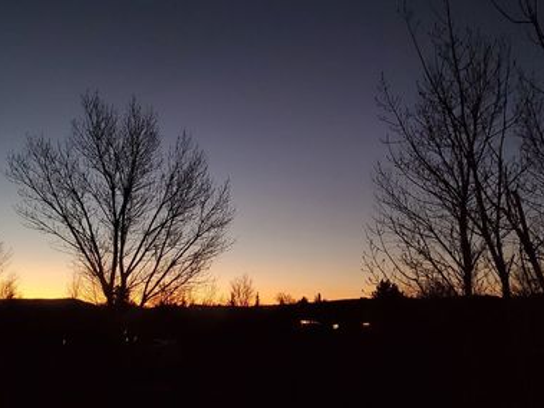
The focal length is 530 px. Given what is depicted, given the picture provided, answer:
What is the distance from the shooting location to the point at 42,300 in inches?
1184

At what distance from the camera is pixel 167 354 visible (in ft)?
67.3

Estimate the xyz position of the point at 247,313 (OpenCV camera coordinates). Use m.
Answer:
(-0.53, 2.35, 11.34)

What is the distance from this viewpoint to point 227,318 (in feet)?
39.2

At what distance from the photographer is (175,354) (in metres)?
20.6

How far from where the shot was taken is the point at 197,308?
67.2 feet

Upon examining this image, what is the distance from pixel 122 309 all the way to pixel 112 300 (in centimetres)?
93

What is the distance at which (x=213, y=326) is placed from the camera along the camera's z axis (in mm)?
12781

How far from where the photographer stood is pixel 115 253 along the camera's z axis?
21435 mm

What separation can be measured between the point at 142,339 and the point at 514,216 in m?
17.8

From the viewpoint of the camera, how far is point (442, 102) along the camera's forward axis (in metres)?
7.41

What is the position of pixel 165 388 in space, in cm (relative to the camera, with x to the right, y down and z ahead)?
(-292, 505, 1450)

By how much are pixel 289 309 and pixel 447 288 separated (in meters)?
3.31

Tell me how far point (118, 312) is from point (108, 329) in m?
0.87

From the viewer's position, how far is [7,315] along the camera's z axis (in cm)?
2016

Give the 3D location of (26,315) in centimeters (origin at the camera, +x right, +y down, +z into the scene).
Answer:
(-948, 429, 2033)
